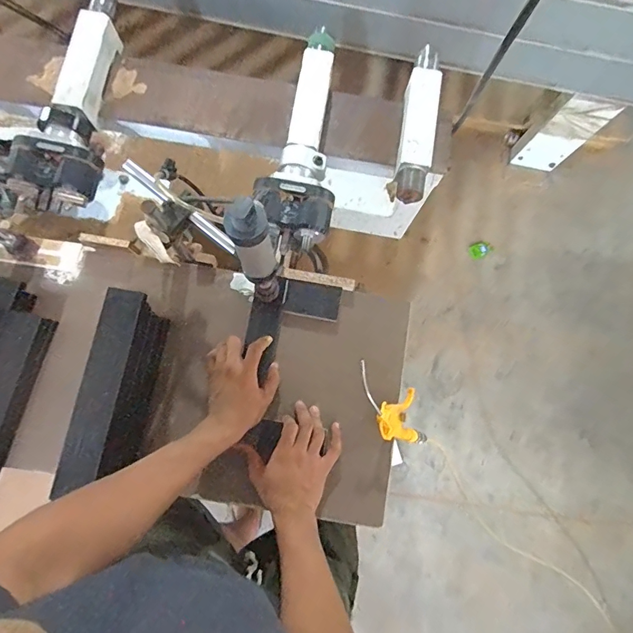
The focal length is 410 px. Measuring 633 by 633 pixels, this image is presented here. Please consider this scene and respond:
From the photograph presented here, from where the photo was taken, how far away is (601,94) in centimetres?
130.3

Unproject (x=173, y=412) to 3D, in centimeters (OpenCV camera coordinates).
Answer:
(-24.0, 16.2, 69.6)

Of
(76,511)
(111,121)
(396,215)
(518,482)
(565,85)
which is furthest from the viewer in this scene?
(518,482)

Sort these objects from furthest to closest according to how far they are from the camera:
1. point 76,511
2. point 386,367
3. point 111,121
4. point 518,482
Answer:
point 518,482 > point 111,121 > point 386,367 > point 76,511

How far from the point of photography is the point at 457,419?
1.534m

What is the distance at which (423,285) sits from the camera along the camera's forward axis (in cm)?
162.9

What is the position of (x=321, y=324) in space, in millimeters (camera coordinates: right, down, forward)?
(9, 13, 720)

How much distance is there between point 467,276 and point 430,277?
0.147 m

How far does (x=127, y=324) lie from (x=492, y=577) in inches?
60.94

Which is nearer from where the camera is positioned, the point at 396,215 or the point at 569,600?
the point at 396,215

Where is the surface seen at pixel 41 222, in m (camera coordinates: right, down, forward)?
(-0.522, -0.179, 0.786)

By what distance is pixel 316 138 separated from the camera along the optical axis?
77.5cm

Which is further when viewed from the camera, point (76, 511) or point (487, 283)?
point (487, 283)

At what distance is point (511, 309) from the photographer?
5.276ft

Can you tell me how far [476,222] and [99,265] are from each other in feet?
4.848

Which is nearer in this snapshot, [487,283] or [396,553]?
[396,553]

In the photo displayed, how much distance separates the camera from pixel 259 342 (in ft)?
2.195

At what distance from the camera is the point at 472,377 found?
5.091 feet

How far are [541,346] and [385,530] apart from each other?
91.3cm

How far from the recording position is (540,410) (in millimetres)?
1544

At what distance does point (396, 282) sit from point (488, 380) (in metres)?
0.502

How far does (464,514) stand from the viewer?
1486mm

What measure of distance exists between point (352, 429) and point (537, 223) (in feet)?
4.793
